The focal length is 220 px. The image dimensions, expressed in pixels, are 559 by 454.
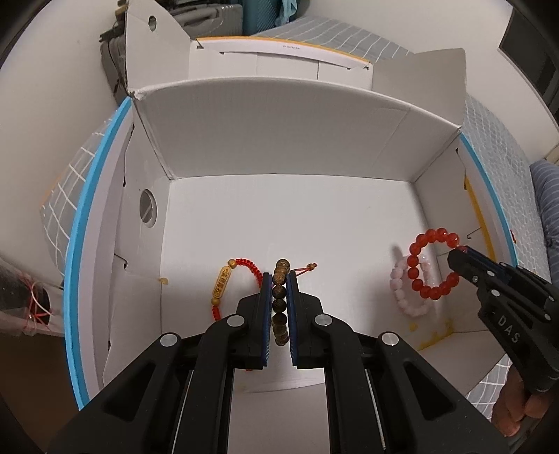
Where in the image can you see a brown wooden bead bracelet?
[280,297]

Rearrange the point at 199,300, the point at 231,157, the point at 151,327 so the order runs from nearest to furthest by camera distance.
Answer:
the point at 151,327
the point at 199,300
the point at 231,157

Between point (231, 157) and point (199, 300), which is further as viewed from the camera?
point (231, 157)

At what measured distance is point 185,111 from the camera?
0.139m

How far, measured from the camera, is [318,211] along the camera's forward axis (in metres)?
0.226

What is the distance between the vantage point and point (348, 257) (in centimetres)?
20.9

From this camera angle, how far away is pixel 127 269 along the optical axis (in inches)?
4.83

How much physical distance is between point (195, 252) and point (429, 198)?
0.293m

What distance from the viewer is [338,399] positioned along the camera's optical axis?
40 millimetres

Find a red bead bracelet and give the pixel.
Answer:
(433, 265)

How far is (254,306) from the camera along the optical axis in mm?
88

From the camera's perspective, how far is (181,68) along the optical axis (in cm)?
23.1

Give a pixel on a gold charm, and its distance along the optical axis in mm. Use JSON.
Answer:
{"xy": [224, 283], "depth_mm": 183}

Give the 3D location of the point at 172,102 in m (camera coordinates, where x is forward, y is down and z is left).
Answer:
(0.128, -0.097, 0.080)

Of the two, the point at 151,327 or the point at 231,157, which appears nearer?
the point at 151,327

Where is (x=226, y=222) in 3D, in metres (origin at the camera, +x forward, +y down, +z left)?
(0.208, -0.007, 0.050)

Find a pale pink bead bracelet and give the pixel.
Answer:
(405, 290)

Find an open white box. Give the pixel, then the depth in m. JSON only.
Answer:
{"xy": [280, 217], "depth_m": 0.217}

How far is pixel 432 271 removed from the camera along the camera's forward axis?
216 mm

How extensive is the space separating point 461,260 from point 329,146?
0.535ft

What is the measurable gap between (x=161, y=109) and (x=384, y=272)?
0.259 meters

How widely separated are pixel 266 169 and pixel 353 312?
0.568ft
